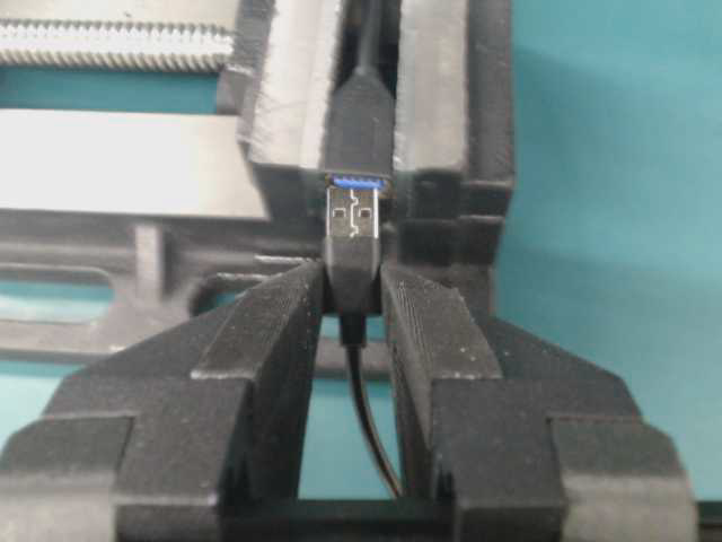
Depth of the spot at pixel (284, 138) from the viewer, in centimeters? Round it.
18 cm.

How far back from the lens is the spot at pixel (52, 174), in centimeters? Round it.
20 cm.

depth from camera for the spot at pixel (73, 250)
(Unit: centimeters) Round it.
21 cm.

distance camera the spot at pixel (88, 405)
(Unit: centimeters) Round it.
8 cm.

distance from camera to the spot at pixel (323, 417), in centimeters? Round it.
20 cm.

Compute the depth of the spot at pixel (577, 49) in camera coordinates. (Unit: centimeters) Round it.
26 cm.

